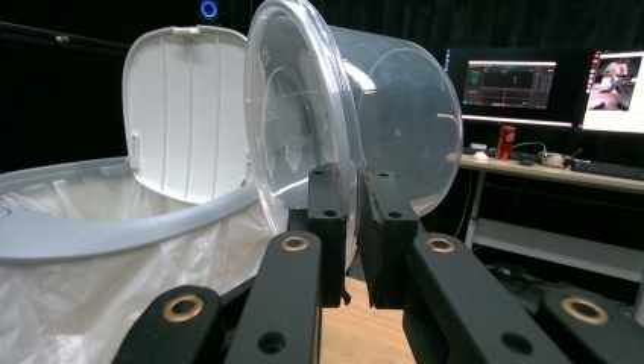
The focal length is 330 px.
> The spot at (436, 15) vs the spot at (69, 251), which is nearer the lens?
The spot at (69, 251).
> What's the distance to the spot at (85, 131) from the camera position?
1.0 m.
> does the spot at (224, 285) sit further than 0.3 m away from the lens
No.
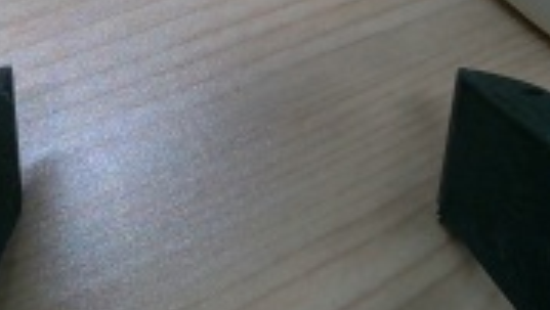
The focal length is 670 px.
> What's the distance to the spot at (450, 191) from the camera position?
0.1 m.
> does the spot at (311, 286) sit further than 0.05 m away from the lens
Yes.
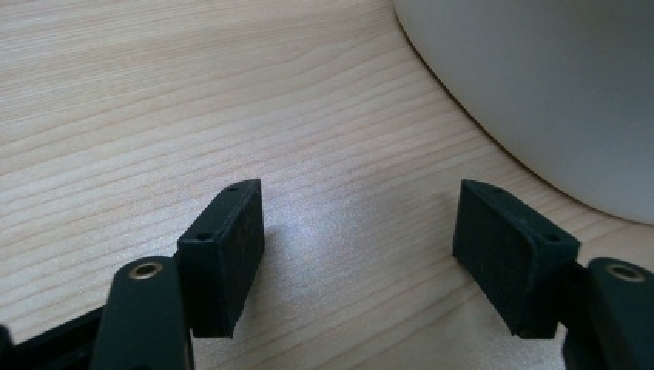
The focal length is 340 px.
> What's the distance to the spot at (421, 235) from the camera position?
0.1 m.
> does the spot at (451, 296) sit further than 0.05 m away from the lens
Yes.
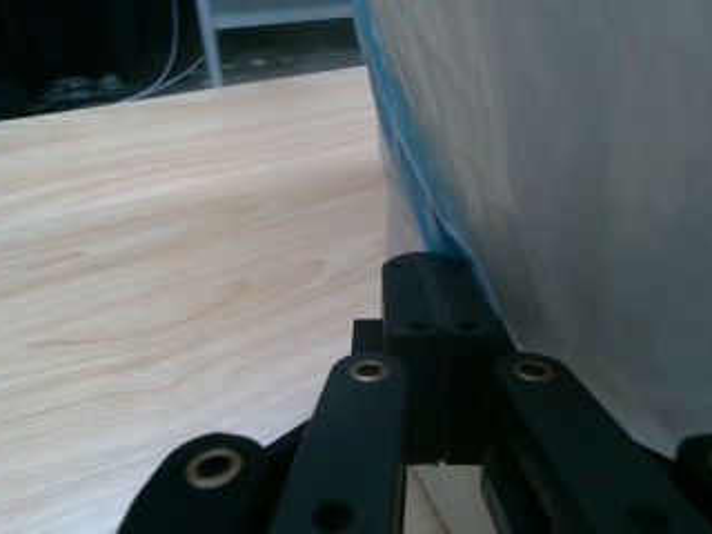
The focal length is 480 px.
> What's the distance to the spot at (32, 110) from the camera position?
1.6 m.
> does the spot at (27, 85) sit further than 0.7 m away from the lens
Yes.
